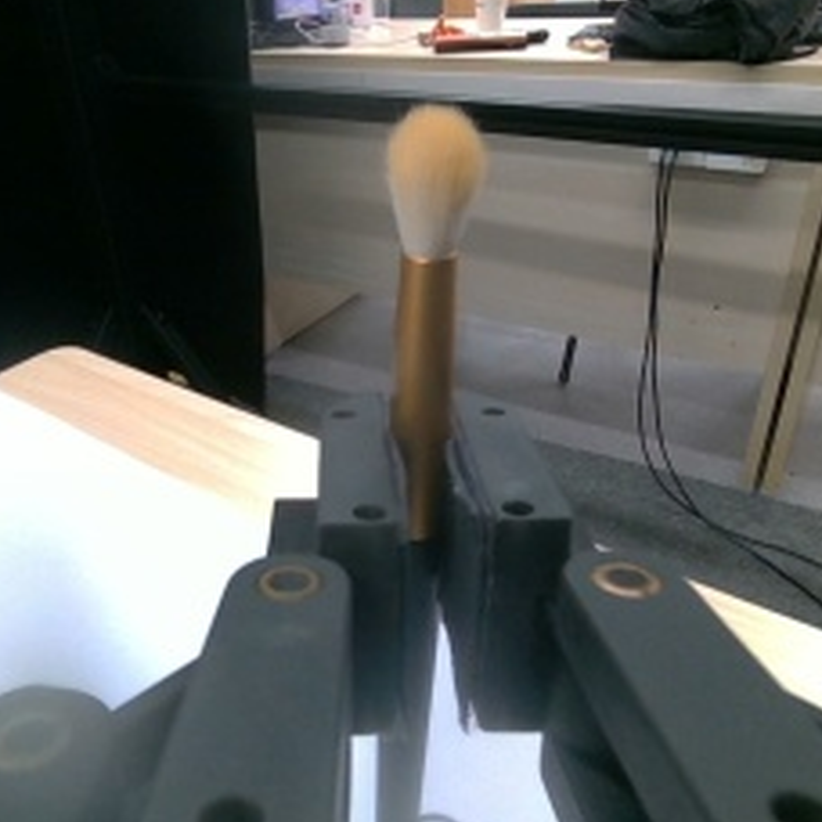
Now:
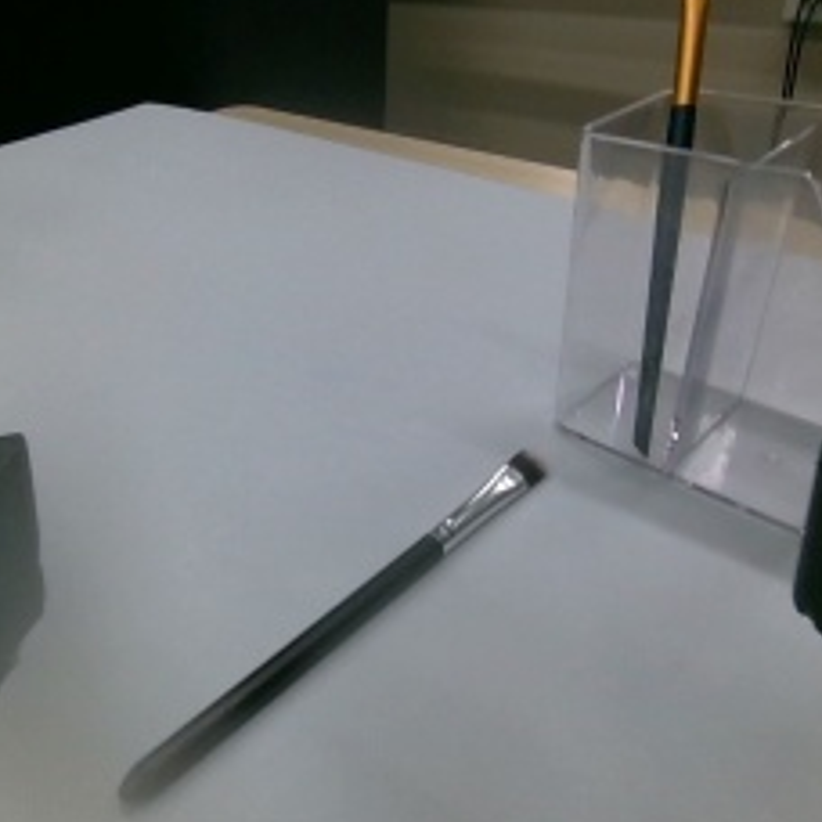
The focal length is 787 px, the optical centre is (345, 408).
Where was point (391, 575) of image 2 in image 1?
out of view
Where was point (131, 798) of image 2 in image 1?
out of view
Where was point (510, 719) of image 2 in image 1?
out of view
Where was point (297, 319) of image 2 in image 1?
out of view
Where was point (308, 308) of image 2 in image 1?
out of view
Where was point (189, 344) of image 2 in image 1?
out of view
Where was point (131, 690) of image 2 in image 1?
out of view
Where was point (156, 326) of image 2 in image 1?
out of view
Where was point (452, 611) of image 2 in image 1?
out of view
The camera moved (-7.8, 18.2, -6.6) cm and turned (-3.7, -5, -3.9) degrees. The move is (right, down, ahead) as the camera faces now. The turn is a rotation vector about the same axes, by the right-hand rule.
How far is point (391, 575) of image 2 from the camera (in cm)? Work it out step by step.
Same point in image 1: out of view, so can't triangulate
Estimated depth ~ 21.1 cm
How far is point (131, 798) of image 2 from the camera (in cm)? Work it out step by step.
Same point in image 1: out of view, so can't triangulate
Estimated depth ~ 16.7 cm
